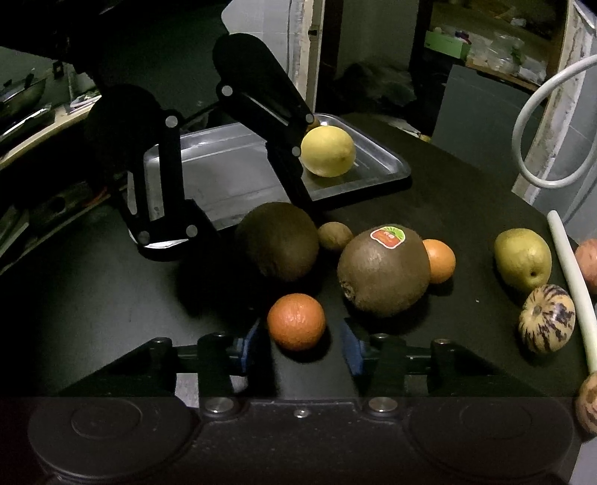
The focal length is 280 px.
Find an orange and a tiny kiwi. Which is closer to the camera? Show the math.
Orange: pixel (297, 321), depth ≈ 14.6 cm
Tiny kiwi: pixel (335, 235), depth ≈ 20.0 cm
Depths: 14.6 < 20.0
Closer: orange
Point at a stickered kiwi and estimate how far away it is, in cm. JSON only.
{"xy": [384, 271], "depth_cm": 15.1}
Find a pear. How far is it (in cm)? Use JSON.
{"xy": [522, 259], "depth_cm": 17.0}
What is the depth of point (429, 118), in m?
1.312
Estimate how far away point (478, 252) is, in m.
0.232
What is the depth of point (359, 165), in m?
0.314
